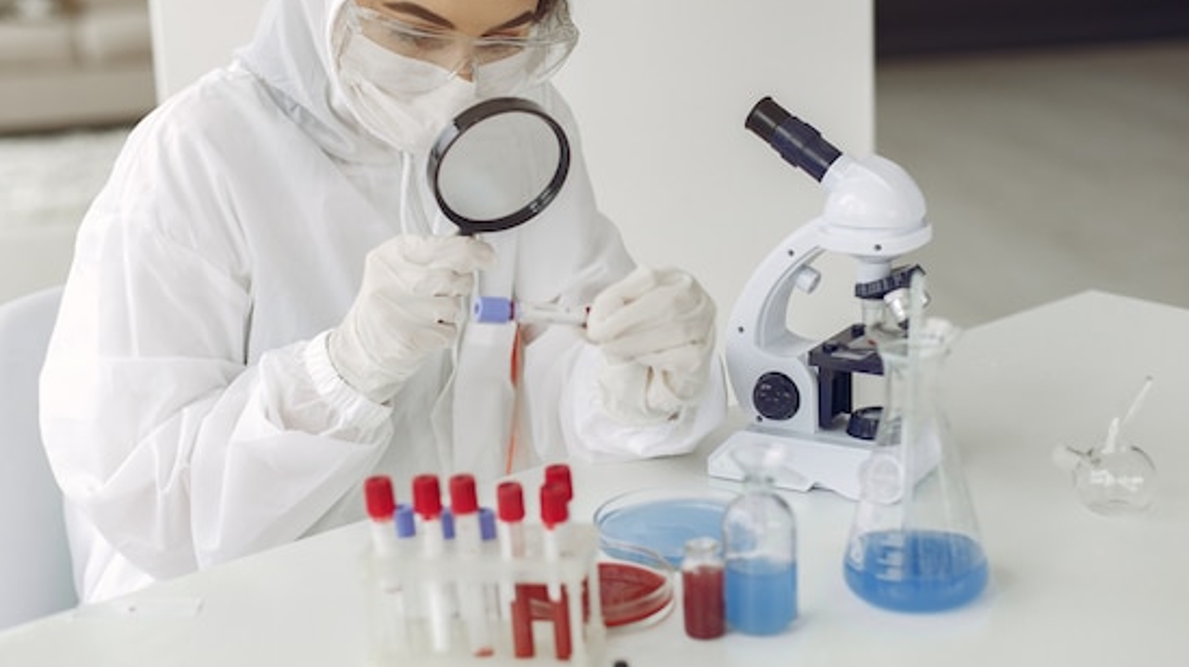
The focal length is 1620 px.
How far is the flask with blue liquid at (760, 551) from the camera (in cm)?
121.3
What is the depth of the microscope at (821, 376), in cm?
153.0
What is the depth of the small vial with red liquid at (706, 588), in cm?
121.5
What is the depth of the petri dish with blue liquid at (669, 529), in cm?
141.7
